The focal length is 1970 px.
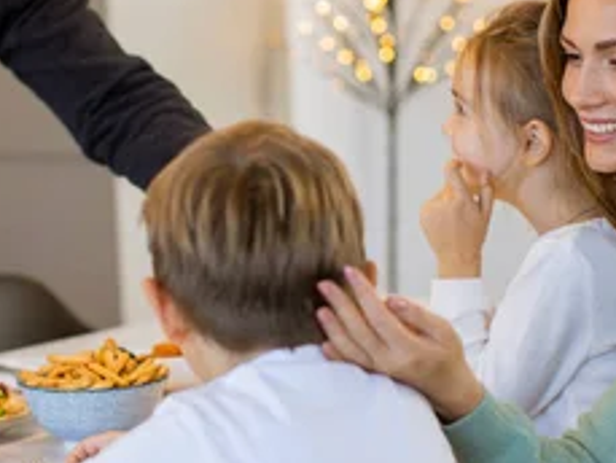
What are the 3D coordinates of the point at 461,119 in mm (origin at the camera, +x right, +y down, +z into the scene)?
(187, -136, 2397)

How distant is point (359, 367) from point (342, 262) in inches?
3.7

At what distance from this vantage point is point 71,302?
5.45m

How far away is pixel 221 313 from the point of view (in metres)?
1.63

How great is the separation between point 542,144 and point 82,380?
2.00 feet

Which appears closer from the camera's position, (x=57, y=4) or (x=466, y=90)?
(x=466, y=90)

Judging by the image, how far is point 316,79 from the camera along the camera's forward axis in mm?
5467

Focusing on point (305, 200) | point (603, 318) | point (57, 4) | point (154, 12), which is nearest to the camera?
point (305, 200)

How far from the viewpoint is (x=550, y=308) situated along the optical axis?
7.09 ft

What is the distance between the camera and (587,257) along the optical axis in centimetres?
218

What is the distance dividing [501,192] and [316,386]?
33.3 inches

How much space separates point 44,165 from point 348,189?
3.88m

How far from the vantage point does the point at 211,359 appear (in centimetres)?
167

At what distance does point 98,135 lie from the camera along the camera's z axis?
2992 mm

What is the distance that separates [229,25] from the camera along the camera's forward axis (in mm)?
5496

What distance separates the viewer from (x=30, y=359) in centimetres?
281

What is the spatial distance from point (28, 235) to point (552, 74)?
3.46 m

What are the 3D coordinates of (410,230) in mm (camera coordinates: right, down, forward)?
(279, -4, 5368)

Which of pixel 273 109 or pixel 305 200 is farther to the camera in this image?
pixel 273 109

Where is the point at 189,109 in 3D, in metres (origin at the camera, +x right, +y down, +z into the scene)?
(-0.18, -0.18, 2.96)

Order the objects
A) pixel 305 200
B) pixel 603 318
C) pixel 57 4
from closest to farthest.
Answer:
pixel 305 200, pixel 603 318, pixel 57 4

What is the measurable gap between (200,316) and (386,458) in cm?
19
